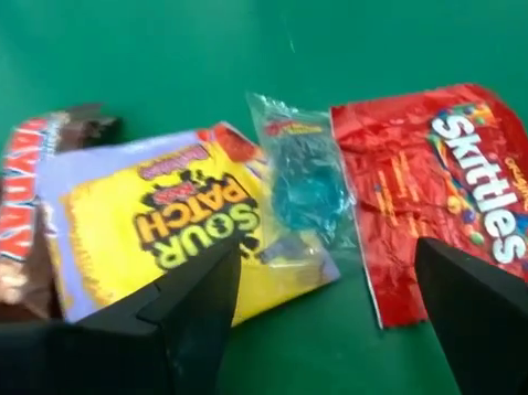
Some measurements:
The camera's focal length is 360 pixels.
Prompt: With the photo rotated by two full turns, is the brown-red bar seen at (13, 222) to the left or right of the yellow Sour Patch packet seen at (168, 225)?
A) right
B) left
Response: B)

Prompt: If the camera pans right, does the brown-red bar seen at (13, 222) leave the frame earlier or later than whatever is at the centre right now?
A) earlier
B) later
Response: A)

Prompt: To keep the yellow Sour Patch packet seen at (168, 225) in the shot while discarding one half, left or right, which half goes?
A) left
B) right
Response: B)

